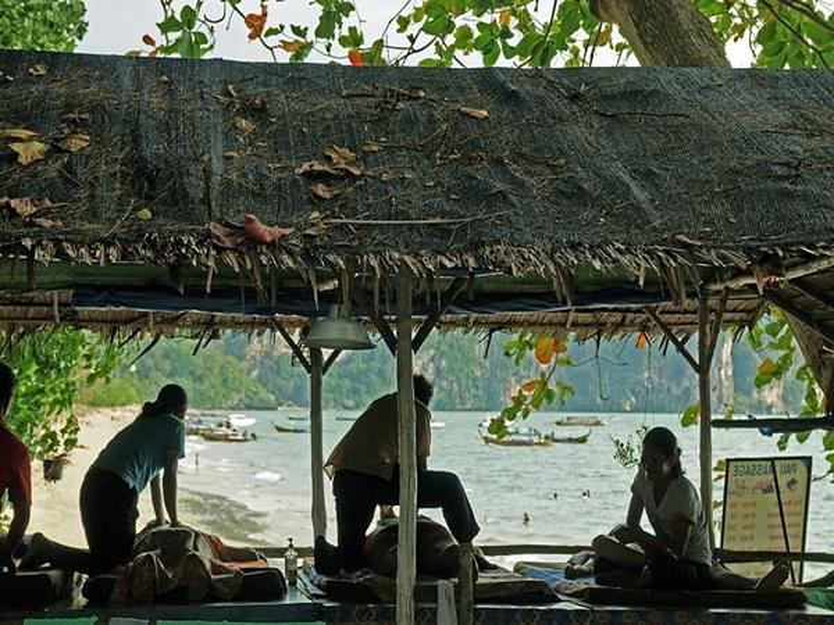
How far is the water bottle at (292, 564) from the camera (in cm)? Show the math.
Endpoints: (291, 537), (291, 586)
Physical span ≈ 22.1 cm
Apparent span = 586 − 537 = 49 px
Focal length ≈ 1260 px
Depth = focal length × physical span / apparent span = 1260 × 22.1 / 49 = 568.3 cm
